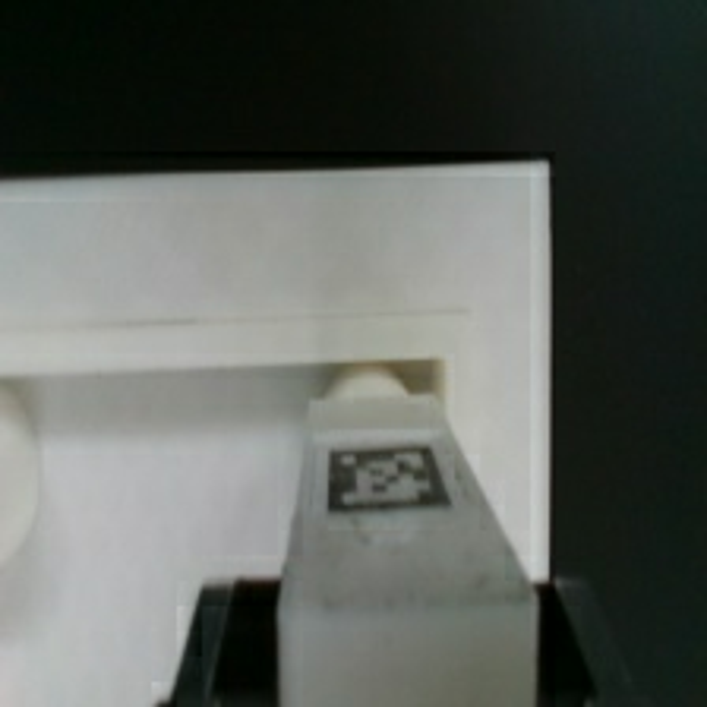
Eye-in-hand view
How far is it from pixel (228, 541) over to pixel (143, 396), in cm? 3.5
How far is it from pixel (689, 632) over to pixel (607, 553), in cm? 3.2
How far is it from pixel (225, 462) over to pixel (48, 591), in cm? 5.8
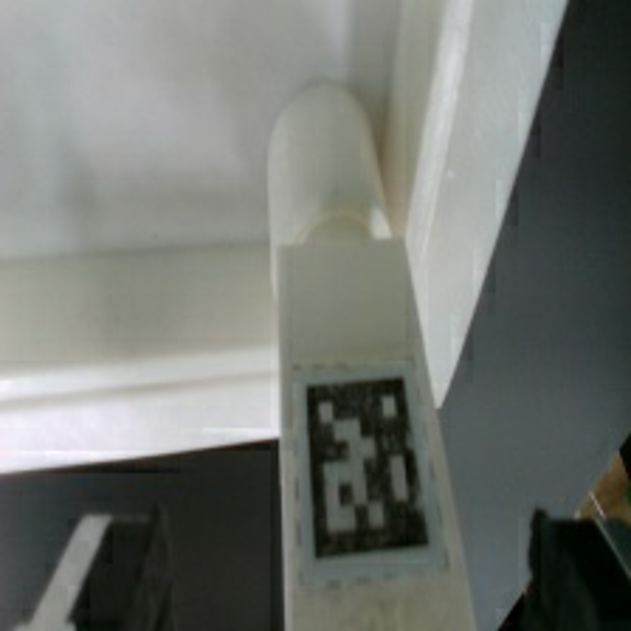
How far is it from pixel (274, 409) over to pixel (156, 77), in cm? 6.8
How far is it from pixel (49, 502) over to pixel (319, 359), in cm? 18.3
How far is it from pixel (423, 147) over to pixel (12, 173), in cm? 11.5
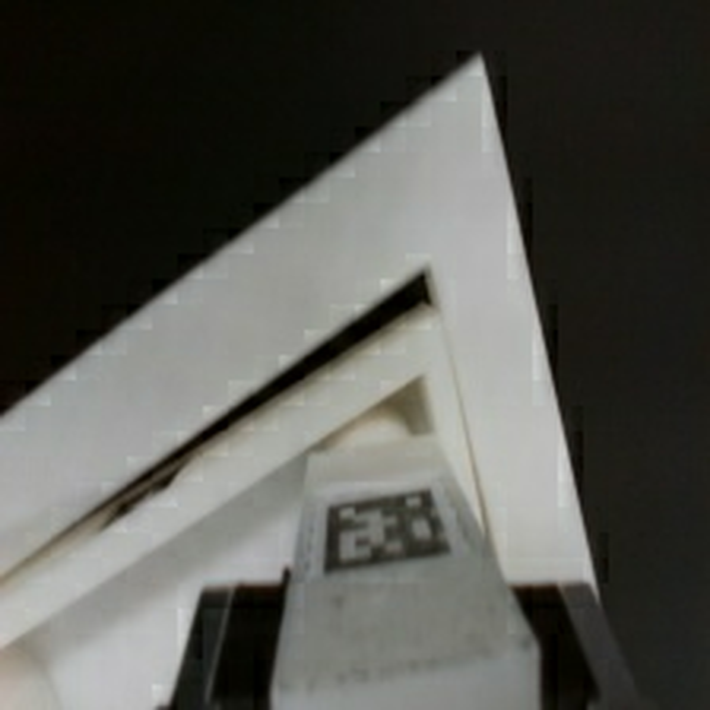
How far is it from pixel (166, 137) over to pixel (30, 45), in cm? 3.8
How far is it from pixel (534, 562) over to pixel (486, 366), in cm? 2.9
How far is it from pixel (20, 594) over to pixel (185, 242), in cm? 6.2
